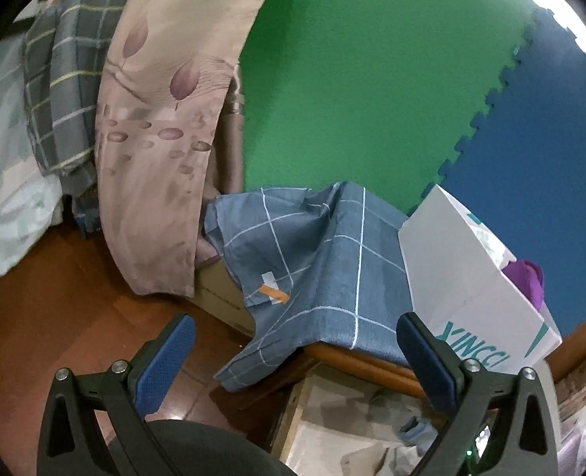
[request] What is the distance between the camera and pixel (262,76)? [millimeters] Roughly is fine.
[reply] ~513 millimetres
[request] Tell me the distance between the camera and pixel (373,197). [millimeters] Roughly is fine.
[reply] ~471 millimetres
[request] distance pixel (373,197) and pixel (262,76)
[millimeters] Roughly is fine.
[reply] ~414 millimetres
